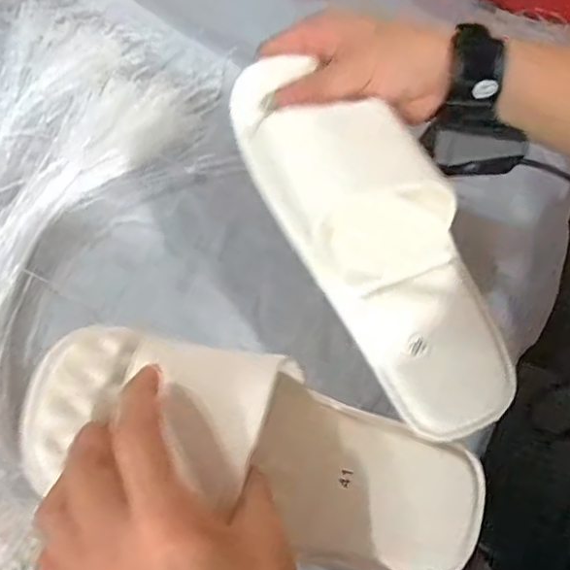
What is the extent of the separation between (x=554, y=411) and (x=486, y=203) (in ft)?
0.669

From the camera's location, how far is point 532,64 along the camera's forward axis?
0.367 m

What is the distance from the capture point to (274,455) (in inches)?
13.11

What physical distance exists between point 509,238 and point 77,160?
371mm

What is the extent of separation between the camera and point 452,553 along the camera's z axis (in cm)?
32.6

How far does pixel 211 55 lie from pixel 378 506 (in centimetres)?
44.7

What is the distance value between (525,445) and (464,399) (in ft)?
0.721

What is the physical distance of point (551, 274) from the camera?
0.461m

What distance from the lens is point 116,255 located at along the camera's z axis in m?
0.511

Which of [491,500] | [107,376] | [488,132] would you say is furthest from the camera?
[491,500]

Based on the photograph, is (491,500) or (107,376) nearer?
(107,376)

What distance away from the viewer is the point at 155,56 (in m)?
0.602

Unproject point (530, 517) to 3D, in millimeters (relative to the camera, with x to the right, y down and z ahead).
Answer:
(220, 206, 497)

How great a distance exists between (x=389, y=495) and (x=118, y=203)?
13.12 inches

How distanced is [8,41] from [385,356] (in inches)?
19.74

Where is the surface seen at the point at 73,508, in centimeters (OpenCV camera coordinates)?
(-8.3, 9.3, 26.8)

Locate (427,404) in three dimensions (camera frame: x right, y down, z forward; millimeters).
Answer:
(85, 70, 338)

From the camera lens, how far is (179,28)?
2.089 ft

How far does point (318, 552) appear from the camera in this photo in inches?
12.71

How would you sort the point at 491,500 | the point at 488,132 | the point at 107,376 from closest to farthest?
1. the point at 107,376
2. the point at 488,132
3. the point at 491,500

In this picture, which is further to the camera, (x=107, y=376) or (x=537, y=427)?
(x=537, y=427)

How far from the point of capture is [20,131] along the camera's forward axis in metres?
0.583
